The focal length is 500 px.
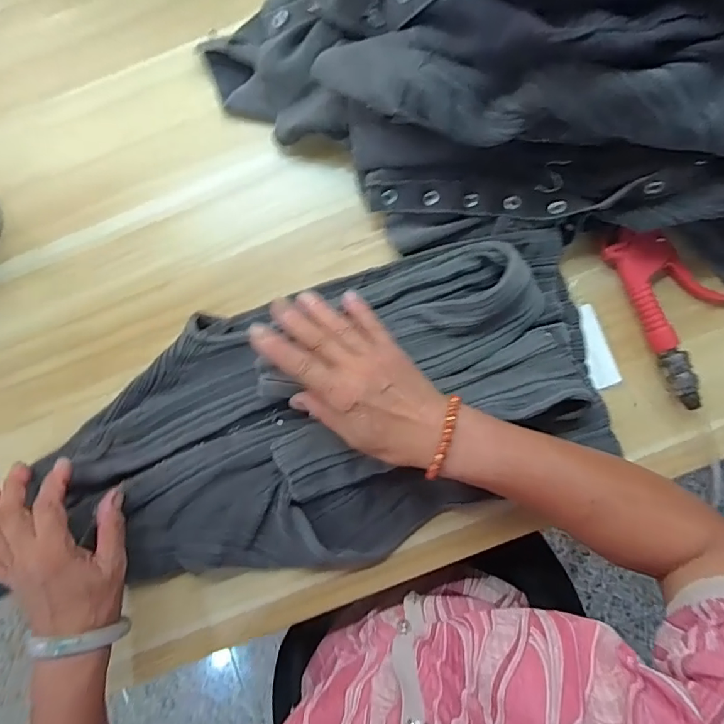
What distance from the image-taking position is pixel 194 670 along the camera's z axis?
1.144m

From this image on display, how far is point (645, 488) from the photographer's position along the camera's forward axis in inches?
13.62

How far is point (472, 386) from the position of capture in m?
0.433

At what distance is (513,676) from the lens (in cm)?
28.7

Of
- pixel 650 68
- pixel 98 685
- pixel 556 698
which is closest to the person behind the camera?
pixel 556 698

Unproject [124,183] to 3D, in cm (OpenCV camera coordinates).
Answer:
(-23.6, -17.7, 49.1)

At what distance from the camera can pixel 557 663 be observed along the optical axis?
27.9 centimetres

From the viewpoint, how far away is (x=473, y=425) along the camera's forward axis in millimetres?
369

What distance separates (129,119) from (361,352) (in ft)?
1.114

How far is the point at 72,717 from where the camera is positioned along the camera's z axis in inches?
13.85

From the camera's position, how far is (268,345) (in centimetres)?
36.4

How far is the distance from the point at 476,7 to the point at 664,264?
0.863ft

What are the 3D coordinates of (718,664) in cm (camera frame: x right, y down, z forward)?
(18.2, 15.5, 25.3)

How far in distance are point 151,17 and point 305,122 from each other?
0.235 meters

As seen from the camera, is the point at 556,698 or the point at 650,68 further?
the point at 650,68

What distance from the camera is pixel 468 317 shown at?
424 mm

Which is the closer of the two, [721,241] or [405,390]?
[405,390]

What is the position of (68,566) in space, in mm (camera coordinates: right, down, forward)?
(-217, 151, 366)

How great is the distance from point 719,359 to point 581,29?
0.968 feet

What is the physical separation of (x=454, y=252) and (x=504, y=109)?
0.116m

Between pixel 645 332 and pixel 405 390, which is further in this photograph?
pixel 645 332

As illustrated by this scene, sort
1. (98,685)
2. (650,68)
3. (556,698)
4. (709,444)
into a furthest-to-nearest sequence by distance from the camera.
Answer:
(709,444)
(98,685)
(650,68)
(556,698)

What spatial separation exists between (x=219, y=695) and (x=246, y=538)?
95.9 cm
